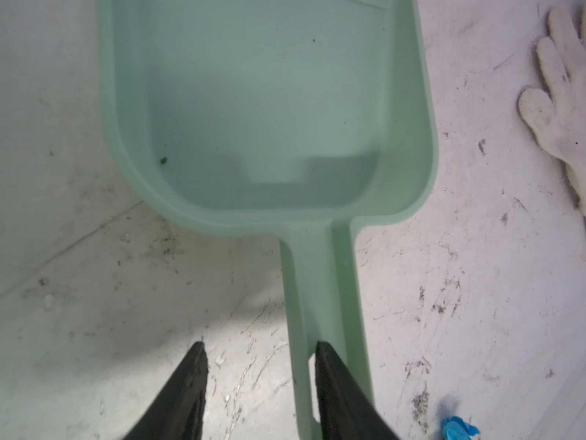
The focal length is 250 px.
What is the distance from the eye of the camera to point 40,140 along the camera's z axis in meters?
0.08

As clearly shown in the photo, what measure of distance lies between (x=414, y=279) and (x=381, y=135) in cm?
8.7

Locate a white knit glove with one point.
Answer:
(577, 114)

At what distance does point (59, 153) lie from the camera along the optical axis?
8.2cm

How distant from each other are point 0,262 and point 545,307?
1.170 ft

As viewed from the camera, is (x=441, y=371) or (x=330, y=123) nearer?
(x=330, y=123)

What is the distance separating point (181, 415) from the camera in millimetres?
65

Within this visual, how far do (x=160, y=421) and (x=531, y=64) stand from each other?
1.004ft

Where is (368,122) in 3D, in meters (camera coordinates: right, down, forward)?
(0.040, -0.050, 0.141)

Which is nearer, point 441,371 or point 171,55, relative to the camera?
point 171,55

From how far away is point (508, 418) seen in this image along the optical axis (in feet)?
0.72

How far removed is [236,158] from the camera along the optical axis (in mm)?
110

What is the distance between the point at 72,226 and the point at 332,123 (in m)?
0.12

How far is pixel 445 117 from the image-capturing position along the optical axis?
0.566 feet

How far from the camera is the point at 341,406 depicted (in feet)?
0.23

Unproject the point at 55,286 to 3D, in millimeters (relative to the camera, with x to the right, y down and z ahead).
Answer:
(-89, 23, 83)

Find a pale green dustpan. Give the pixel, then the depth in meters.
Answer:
(268, 114), 0.116 meters

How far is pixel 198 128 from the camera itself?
0.337ft
